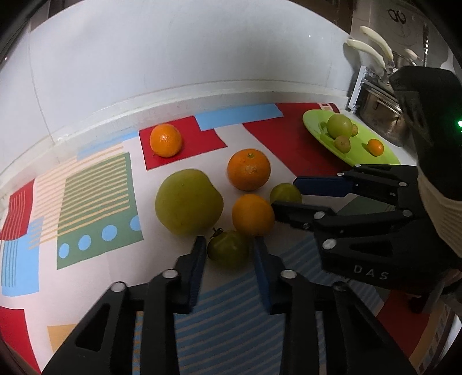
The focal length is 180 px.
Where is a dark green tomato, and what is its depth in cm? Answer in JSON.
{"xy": [228, 247], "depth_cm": 11.1}
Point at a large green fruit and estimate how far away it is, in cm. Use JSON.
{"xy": [188, 204], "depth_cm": 11.2}
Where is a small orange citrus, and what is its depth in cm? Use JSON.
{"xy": [166, 142], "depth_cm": 18.2}
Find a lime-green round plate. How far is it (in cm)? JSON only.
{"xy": [315, 119], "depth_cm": 27.9}
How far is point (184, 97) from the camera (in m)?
0.232
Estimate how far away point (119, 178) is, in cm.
17.6
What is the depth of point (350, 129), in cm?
23.3
